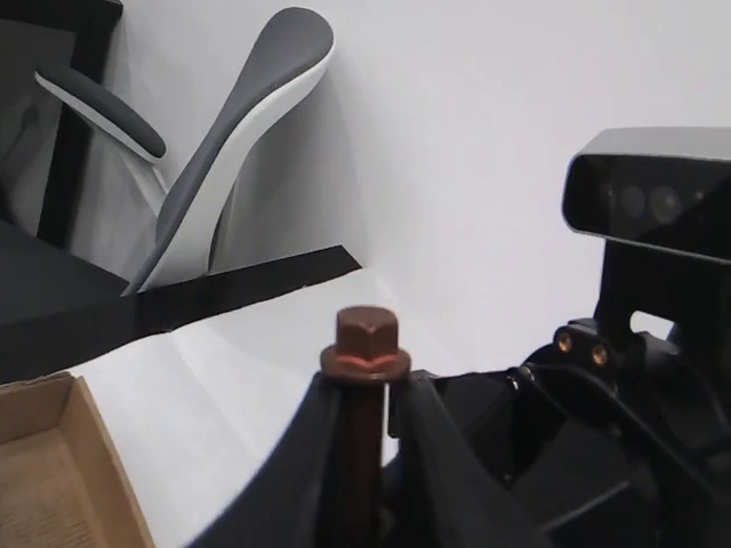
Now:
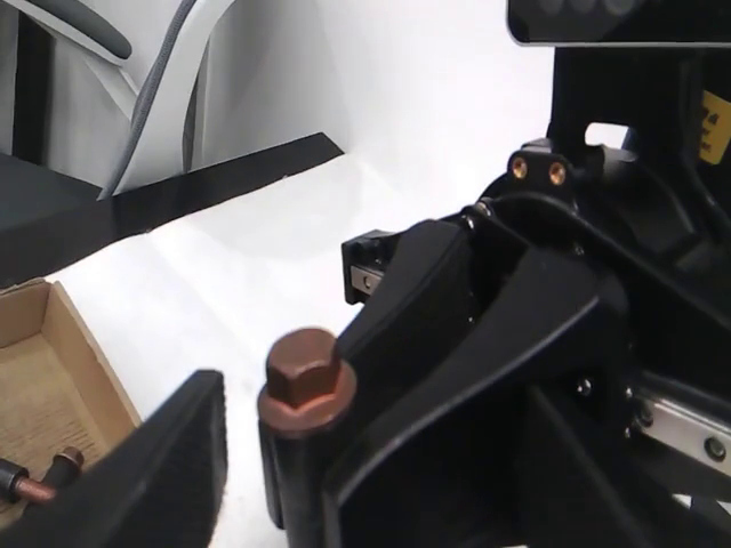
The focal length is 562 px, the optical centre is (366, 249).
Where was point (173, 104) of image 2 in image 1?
[209, 213]
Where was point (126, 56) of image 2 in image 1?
[159, 155]
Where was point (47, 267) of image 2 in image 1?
[71, 360]
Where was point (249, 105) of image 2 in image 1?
[273, 210]
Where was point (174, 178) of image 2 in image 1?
[198, 279]
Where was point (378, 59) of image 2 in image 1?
[399, 181]
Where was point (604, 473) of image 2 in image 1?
on the gripper
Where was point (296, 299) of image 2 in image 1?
hidden
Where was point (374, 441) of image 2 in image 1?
out of view
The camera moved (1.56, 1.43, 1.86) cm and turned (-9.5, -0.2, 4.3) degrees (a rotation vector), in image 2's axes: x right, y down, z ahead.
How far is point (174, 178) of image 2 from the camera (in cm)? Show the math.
Match in image 1: (198, 279)
Lens distortion: small
Corrected for the turn = (198, 279) rotated by (9.5, 0.2, -4.3) degrees = (199, 198)
Disparity in x = 199 - 174 = 25 px
Pixels from centre = 199 - 366 = -167 px
Depth = (focal length * move right - pixels from centre * move ahead) / disparity = (562 * 1.56 - (-167) * 1.86) / 25 = (876.72 - (-310.62)) / 25 = 1187.34 / 25 = 47.5 cm
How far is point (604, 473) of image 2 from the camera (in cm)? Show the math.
Match in image 1: it moves with the camera, so can't triangulate
Depth ≈ 9.0 cm
